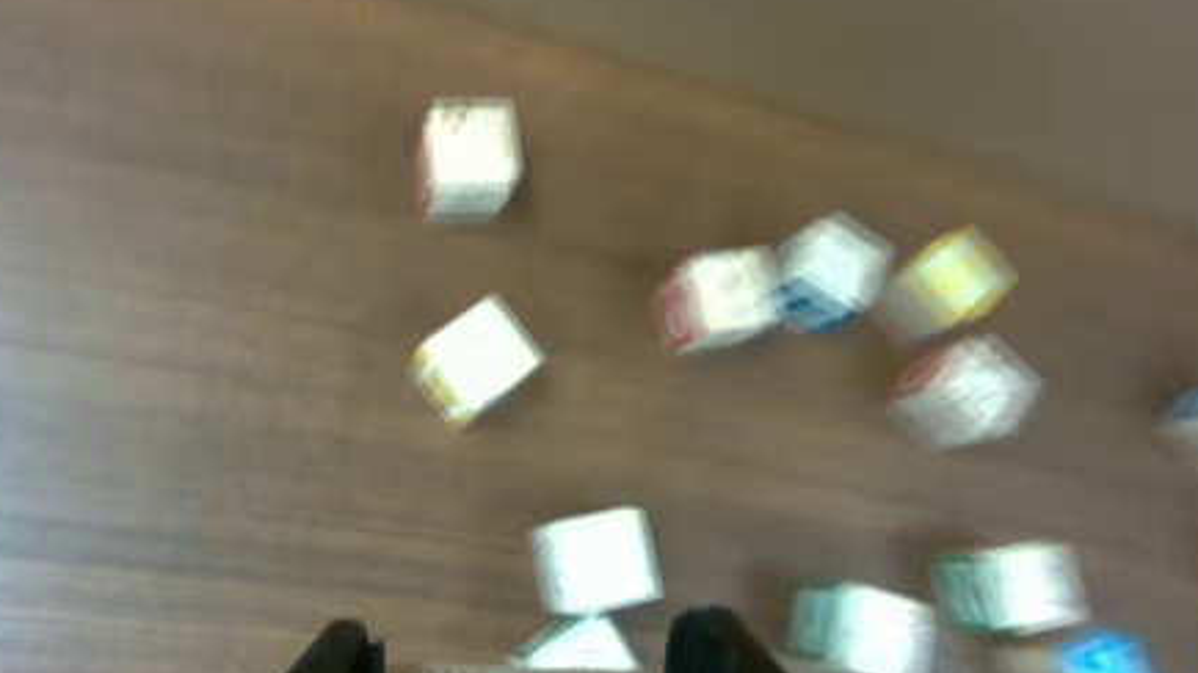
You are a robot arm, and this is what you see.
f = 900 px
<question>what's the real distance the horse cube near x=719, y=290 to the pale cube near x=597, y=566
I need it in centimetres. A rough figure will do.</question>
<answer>11 centimetres.</answer>
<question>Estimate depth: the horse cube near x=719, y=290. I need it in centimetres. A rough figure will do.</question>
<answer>34 centimetres.</answer>
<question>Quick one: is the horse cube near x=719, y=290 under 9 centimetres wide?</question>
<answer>Yes.</answer>
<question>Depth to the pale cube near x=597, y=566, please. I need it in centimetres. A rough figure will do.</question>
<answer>30 centimetres.</answer>
